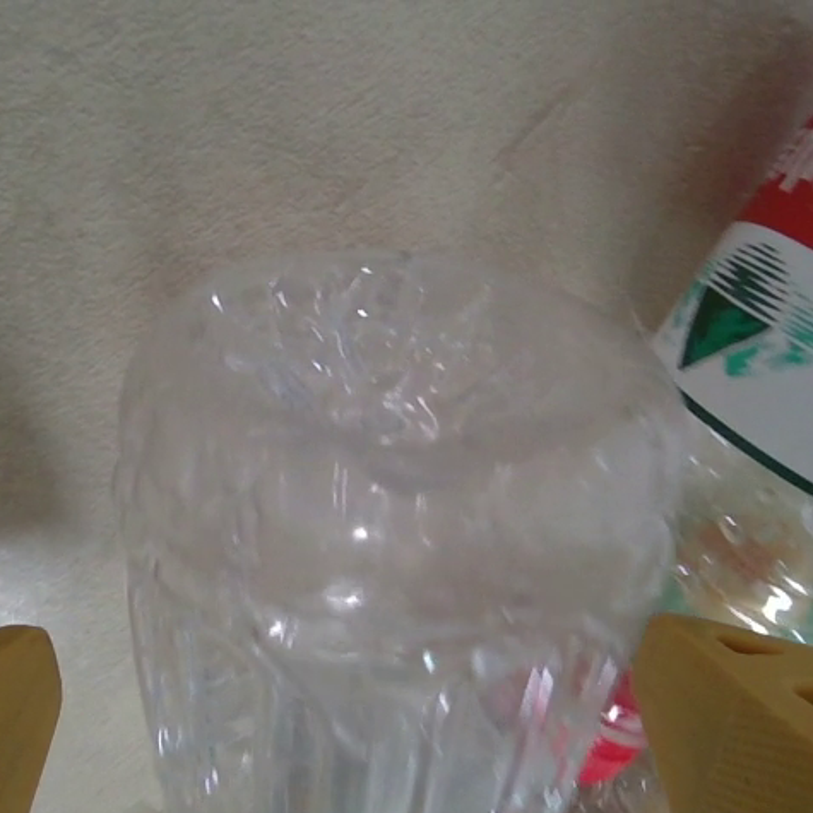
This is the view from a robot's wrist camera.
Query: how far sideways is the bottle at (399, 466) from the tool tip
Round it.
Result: right 1 cm
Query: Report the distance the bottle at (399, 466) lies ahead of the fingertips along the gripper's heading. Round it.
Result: 4 cm
